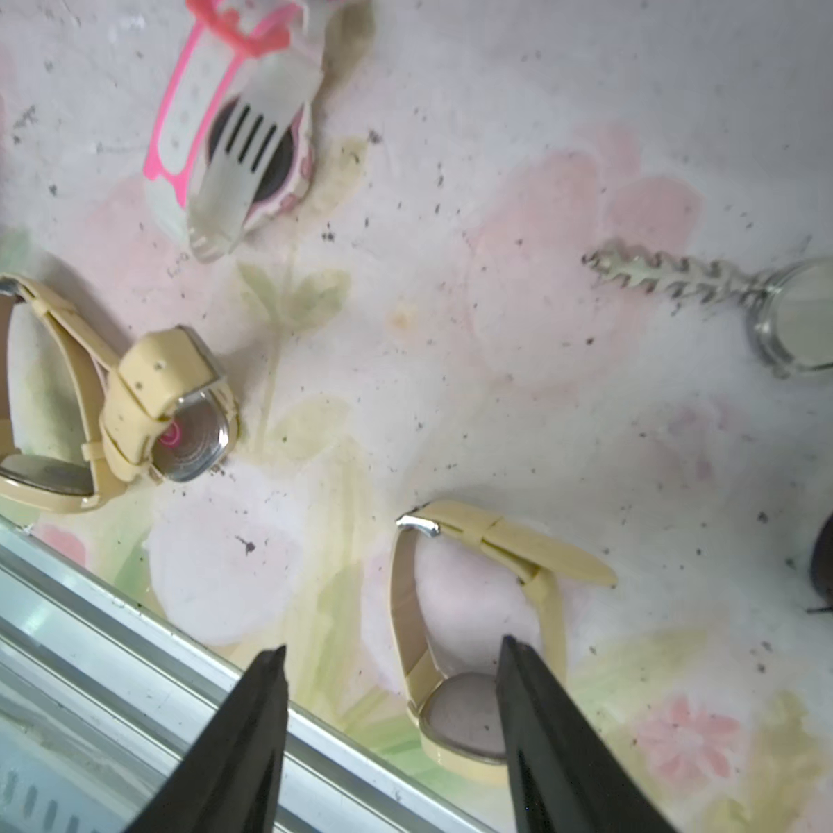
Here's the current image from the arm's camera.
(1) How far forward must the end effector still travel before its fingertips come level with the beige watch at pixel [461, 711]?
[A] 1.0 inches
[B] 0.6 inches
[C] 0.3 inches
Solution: A
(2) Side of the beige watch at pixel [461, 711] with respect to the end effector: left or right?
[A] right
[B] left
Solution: A
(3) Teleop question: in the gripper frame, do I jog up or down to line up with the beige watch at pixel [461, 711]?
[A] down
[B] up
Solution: A
